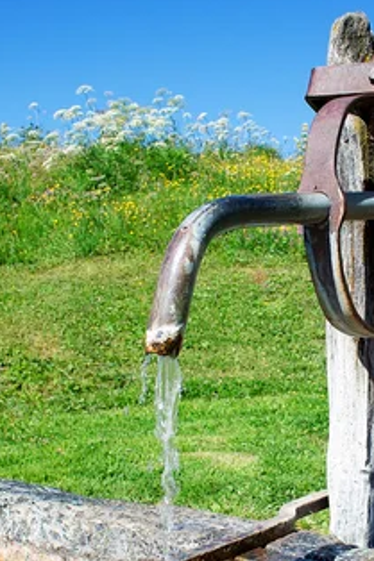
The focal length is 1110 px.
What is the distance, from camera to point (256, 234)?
1002 cm

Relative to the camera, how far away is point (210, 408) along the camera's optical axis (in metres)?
6.20

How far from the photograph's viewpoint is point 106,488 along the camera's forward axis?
459cm

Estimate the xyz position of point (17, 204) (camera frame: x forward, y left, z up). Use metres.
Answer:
(12.00, 1.80, 0.80)

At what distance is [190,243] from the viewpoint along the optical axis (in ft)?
6.86

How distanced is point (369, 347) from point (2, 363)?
4898mm

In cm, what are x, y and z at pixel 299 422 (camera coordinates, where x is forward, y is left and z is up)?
(563, -58, -73)

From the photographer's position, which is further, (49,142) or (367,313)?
(49,142)

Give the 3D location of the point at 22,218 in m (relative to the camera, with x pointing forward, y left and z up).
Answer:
(11.17, 1.63, 0.61)

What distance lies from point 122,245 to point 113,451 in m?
5.10

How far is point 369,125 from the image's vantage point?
2791 millimetres

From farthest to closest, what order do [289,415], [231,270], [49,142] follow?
[49,142] → [231,270] → [289,415]

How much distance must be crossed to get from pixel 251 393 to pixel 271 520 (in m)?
3.67

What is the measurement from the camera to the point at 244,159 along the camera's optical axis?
1304cm

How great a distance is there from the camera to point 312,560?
2751 mm

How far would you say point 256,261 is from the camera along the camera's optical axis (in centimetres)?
959

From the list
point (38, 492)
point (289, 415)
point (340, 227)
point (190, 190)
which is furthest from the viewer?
point (190, 190)

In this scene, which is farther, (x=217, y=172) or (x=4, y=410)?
(x=217, y=172)

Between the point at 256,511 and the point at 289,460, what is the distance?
0.78m

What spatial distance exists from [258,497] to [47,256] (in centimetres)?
624

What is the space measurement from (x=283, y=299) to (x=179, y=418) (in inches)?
106

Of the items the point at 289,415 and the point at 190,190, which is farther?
the point at 190,190

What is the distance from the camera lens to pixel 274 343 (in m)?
7.61
